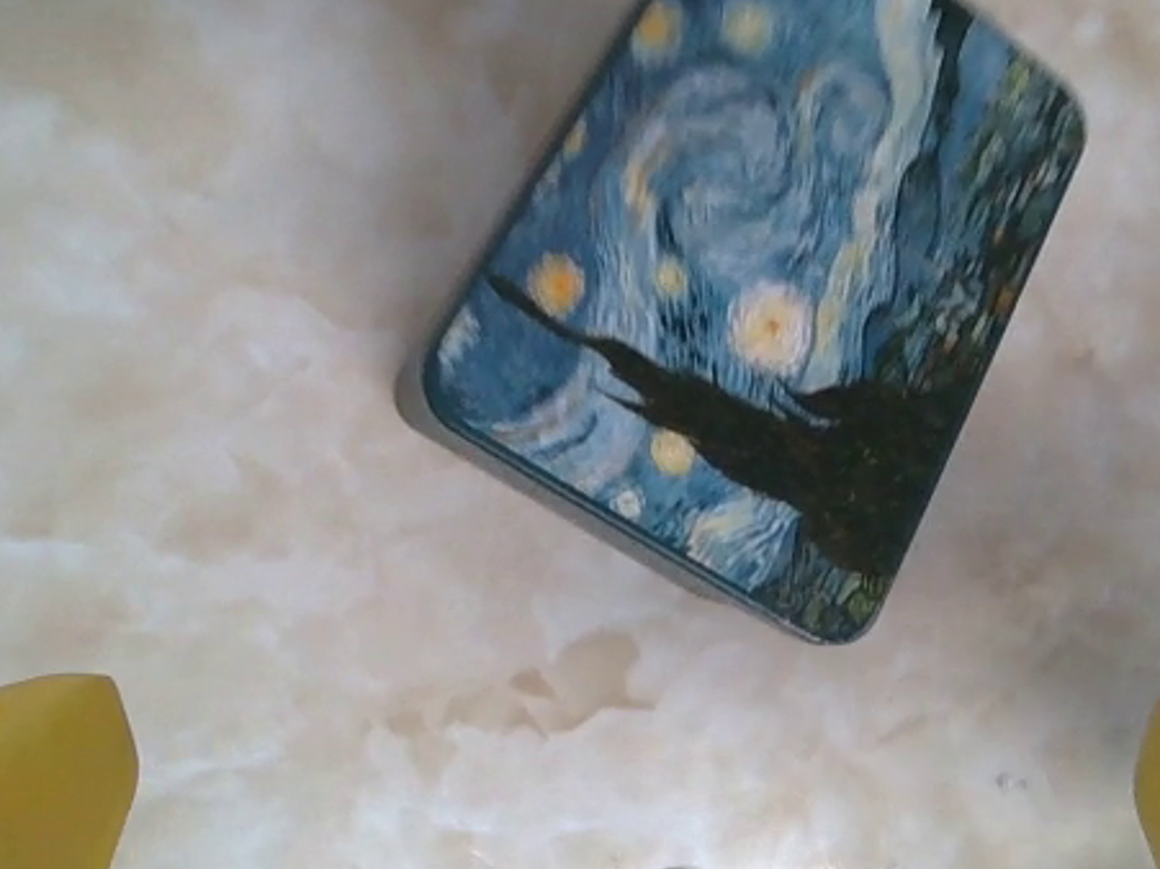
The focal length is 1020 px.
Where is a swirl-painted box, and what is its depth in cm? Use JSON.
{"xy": [716, 343], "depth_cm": 24.3}
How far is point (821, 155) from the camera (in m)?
0.258
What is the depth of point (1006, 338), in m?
0.365
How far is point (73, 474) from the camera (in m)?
0.261
